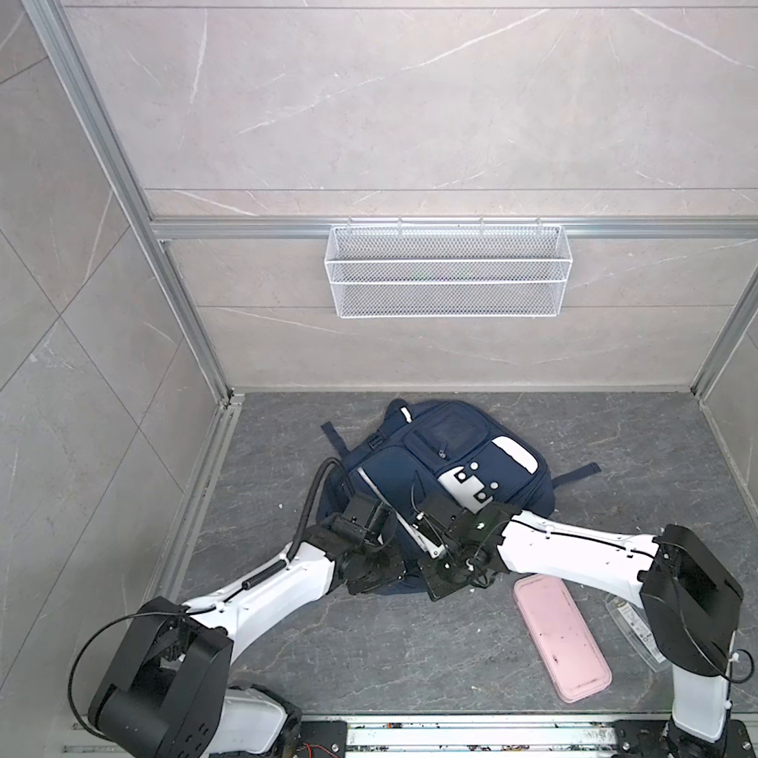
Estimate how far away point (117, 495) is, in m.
0.865
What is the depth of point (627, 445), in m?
1.137
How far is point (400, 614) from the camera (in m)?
0.886
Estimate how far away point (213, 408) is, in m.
1.265
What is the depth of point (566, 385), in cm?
127.3
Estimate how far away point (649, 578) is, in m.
0.483
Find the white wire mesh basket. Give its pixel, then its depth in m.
(526, 274), 0.906 m
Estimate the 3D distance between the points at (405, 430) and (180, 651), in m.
0.665
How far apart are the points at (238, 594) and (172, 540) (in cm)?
65.0
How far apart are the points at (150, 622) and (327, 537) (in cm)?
23.6
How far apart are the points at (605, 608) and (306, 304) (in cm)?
84.9
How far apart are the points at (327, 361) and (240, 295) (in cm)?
23.5
